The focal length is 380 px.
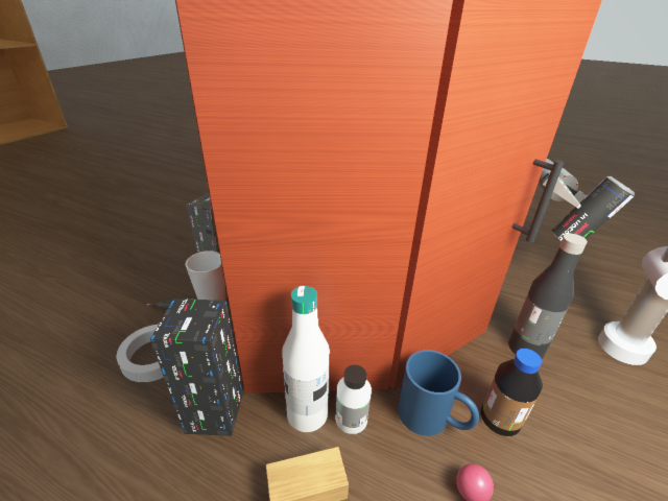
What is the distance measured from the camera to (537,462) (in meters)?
0.514

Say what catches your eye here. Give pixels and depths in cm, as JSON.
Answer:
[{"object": "block", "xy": [308, 477], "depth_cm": 45.6}, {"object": "bottle", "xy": [513, 394], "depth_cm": 49.7}, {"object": "can", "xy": [594, 209], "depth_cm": 66.3}]

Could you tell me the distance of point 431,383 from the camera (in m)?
0.580

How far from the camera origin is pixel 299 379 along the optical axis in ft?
1.563

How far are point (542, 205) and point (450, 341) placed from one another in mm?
261

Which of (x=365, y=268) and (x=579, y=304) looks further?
(x=579, y=304)

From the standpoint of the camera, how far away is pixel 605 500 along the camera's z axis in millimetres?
477

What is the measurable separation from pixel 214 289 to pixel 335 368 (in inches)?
10.77

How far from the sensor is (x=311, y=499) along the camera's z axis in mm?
448

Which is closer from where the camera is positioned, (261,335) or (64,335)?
(261,335)

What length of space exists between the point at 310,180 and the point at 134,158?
4.063 feet

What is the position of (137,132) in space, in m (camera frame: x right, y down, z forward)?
(-0.841, -0.506, 1.629)

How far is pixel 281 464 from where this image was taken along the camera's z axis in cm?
46.8

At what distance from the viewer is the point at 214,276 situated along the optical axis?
675 mm

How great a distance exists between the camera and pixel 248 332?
1.697ft

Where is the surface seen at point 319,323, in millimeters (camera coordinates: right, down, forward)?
(-19, 98, 513)

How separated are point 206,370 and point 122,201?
2.765 ft

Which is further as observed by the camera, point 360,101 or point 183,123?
point 183,123
